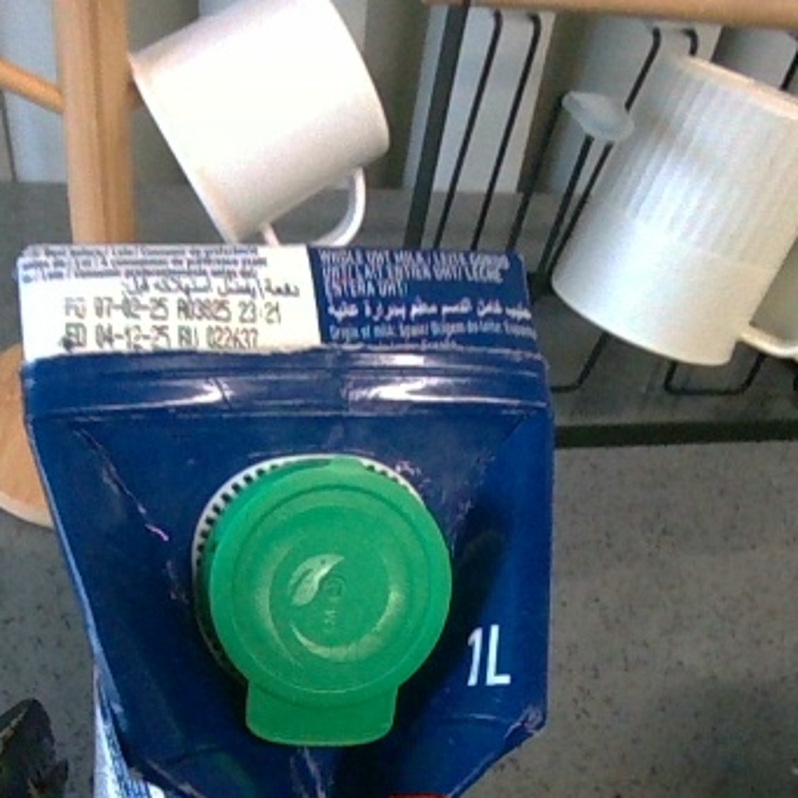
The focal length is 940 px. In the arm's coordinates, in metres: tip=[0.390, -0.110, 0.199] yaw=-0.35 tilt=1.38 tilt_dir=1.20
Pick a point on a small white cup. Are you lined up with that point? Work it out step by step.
Small white cup: at (260, 94)
Spot straight below the gripper: (414, 756)
Gap right in the picture ≈ -0.036 m
Gap up in the picture ≈ 0.244 m
Picture right, in the arm's axes = (cos(yaw), sin(yaw)) = (cos(-0.35), sin(-0.35)) = (0.939, -0.343)
Picture up, in the arm's axes = (-sin(yaw), cos(yaw)) = (0.343, 0.939)
Move = gap right × picture right + gap up × picture up = -0.036 × (0.939, -0.343) + 0.244 × (0.343, 0.939) = (0.050, 0.241) m
New position = tip + move = (0.390, -0.110) + (0.050, 0.241) = (0.440, 0.131) m
Distance to move = √(0.050² + 0.241²) = 0.246 m
Lined up (within 0.02 m)? 0.246 ≥ 0.02, so no
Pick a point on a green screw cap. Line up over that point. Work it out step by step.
Green screw cap: at (324, 579)
Spot straight below the gripper: (414, 756)
Gap right in the picture ≈ -0.012 m
Gap up in the picture ≈ 0.014 m
Picture right, in the arm's axes = (cos(yaw), sin(yaw)) = (cos(-0.35), sin(-0.35)) = (0.939, -0.343)
Picture up, in the arm's axes = (-sin(yaw), cos(yaw)) = (0.343, 0.939)
Move = gap right × picture right + gap up × picture up = -0.012 × (0.939, -0.343) + 0.014 × (0.343, 0.939) = (-0.006, 0.017) m
New position = tip + move = (0.390, -0.110) + (-0.006, 0.017) = (0.384, -0.093) m
Distance to move = √((-0.006)² + 0.017²) = 0.018 m
Lined up already (within 0.02 m)? 0.018 < 0.02, so yes
